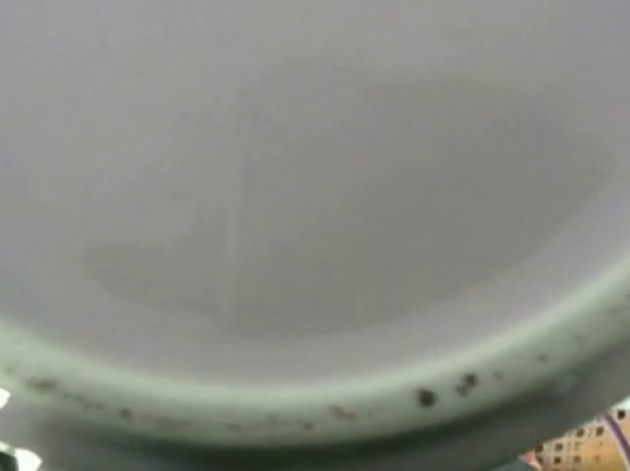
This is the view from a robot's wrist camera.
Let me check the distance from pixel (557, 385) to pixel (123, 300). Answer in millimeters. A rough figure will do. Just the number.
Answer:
37
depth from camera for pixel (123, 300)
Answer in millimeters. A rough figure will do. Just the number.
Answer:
68
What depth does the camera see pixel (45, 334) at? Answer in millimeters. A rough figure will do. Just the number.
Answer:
67
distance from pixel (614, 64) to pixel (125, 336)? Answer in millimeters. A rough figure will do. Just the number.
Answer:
47
